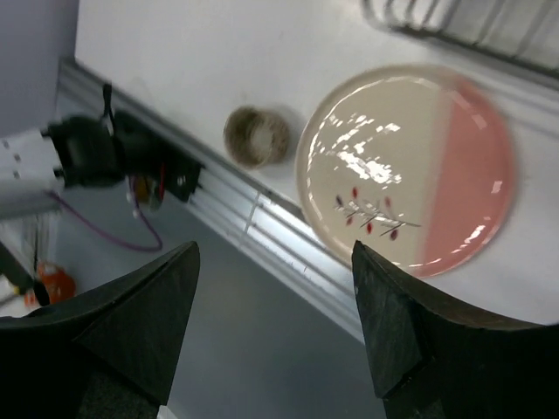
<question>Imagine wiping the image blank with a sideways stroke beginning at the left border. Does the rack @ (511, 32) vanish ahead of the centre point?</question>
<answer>no</answer>
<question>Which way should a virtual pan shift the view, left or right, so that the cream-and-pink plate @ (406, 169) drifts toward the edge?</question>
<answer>left</answer>
